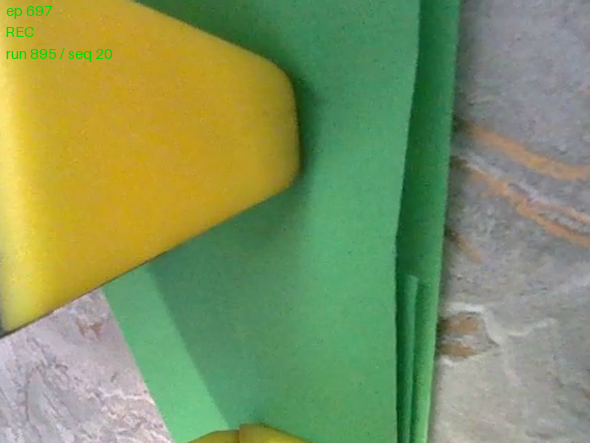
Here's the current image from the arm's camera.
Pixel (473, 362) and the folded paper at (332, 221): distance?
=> 2.5 centimeters.
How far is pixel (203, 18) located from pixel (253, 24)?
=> 1.1 centimeters.
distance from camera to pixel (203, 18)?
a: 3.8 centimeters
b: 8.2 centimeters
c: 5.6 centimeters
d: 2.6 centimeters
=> b
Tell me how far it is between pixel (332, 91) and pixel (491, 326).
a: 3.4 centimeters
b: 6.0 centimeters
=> a
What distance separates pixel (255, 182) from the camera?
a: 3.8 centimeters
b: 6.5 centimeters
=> b
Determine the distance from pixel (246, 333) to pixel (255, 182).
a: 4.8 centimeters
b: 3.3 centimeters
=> b
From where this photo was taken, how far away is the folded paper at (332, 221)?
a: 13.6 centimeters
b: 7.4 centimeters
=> b
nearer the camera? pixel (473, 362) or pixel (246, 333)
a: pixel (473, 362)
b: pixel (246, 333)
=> a
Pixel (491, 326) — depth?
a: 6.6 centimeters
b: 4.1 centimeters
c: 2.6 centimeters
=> a
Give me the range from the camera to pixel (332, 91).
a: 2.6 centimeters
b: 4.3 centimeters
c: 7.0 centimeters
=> c
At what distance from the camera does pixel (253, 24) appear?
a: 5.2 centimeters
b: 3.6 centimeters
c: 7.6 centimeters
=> c
